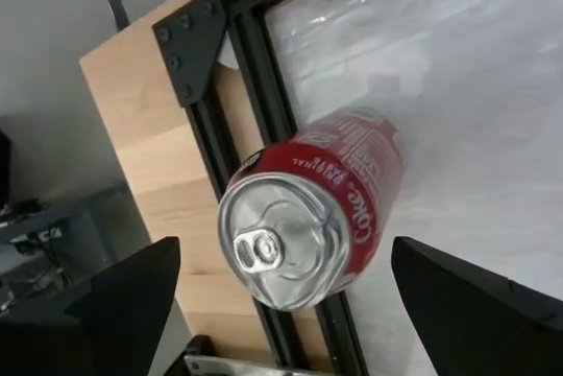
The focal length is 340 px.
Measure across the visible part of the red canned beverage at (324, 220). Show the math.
Physical size ≈ 5.6 cm
Opposite edges: (285, 142), (354, 278)
Size in pixels = √((354 - 285)² + (278 - 142)²) = 153 px
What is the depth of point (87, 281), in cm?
7.2
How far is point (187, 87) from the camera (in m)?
0.238
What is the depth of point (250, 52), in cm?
22.0
